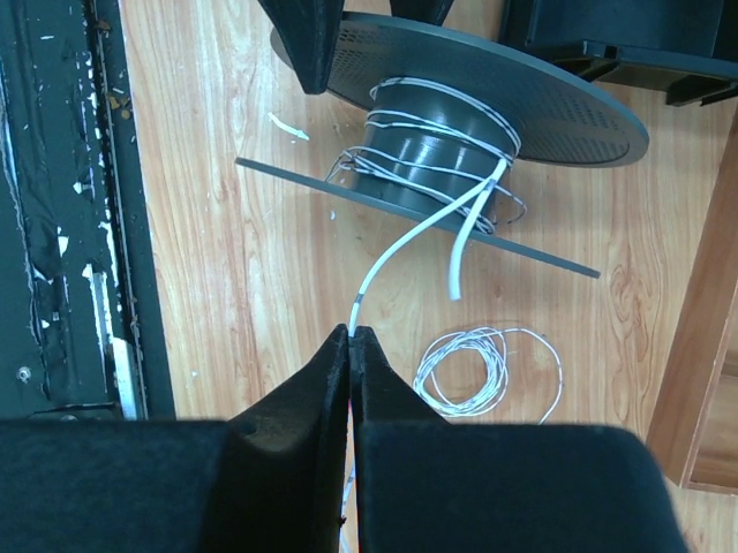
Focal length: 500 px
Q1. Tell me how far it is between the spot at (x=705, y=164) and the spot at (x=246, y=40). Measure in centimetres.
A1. 35.9

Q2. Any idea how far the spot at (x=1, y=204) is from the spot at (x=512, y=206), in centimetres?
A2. 37.9

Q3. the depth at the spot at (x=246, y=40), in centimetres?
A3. 35.4

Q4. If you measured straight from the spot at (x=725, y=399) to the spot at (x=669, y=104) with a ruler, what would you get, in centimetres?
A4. 24.6

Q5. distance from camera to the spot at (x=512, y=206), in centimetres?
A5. 37.8

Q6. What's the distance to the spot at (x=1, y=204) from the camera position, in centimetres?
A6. 36.2

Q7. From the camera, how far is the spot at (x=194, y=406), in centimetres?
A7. 39.4

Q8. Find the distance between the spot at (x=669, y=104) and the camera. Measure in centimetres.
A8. 36.4

